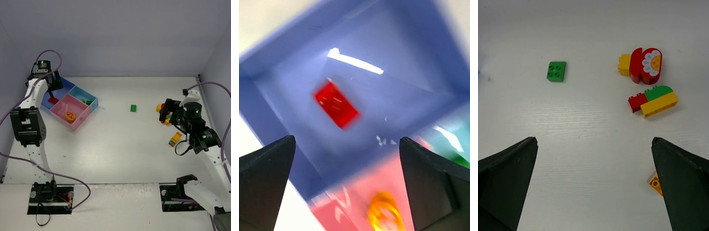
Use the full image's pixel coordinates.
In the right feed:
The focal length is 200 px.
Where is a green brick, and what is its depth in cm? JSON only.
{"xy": [557, 70], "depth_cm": 42.7}
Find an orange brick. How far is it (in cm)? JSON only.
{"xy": [654, 182], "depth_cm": 33.9}
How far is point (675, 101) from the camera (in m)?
0.344
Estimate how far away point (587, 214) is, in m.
0.359
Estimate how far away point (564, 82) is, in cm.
43.5
